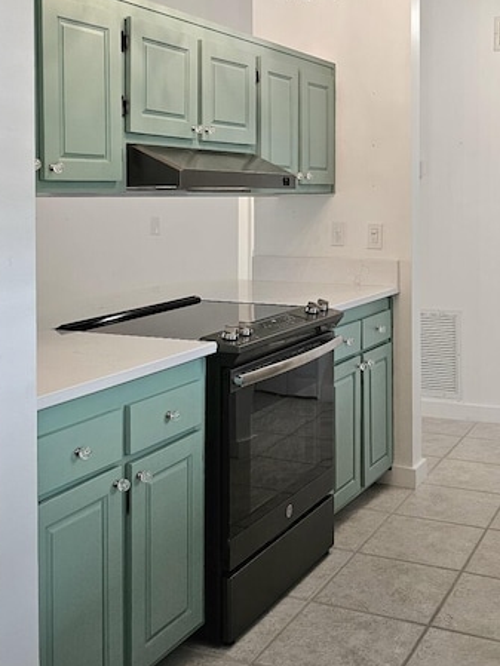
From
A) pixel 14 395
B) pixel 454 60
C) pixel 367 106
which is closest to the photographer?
pixel 14 395

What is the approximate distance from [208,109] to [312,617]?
179 cm

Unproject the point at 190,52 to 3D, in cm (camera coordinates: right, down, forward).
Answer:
(-21, -100, 309)

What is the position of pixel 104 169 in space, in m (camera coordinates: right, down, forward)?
(-0.44, -0.50, 2.72)

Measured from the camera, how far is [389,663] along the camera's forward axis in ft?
8.79

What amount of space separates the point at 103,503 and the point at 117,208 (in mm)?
3733

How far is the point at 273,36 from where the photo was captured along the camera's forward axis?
13.6ft

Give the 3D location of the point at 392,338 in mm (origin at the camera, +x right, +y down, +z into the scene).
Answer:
(660, 26, 4091)

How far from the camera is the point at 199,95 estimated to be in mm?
3165

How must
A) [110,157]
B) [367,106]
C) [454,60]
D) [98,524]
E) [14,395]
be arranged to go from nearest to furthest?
1. [14,395]
2. [98,524]
3. [110,157]
4. [367,106]
5. [454,60]

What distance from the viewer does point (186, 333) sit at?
2.85 meters

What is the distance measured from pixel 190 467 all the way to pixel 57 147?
0.98 metres

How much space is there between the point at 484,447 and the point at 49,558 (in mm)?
3169

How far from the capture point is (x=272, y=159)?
3.64 m

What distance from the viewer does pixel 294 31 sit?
4.10 m

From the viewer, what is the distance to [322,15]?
13.2 feet

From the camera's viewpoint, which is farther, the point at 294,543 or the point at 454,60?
the point at 454,60

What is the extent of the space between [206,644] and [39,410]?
116cm

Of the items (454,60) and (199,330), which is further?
(454,60)

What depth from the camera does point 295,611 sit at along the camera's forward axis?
302 cm

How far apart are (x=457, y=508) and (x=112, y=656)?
1986mm

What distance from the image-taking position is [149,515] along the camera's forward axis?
244 cm

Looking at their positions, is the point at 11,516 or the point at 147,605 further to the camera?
the point at 147,605
